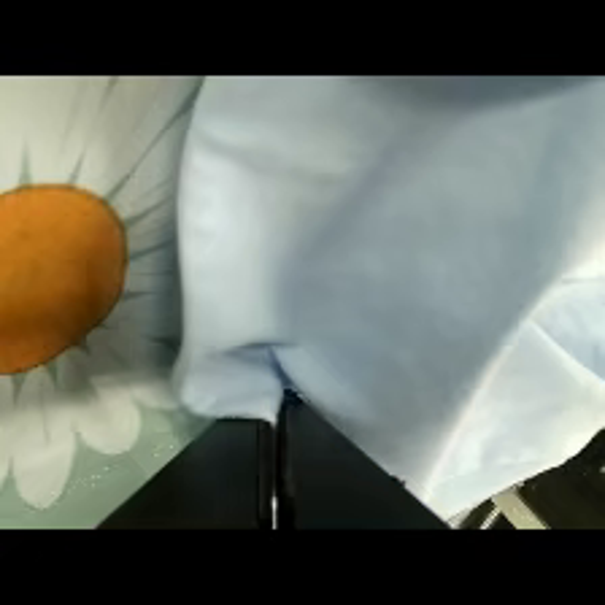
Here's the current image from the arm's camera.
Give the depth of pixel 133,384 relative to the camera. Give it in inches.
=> 6.0in.
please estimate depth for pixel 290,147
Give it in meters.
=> 0.129m.
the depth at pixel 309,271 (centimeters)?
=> 14.6cm.
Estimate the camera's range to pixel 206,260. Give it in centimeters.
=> 13.2cm.
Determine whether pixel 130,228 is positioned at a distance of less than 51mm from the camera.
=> No.
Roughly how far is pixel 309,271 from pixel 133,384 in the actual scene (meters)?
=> 0.049m.
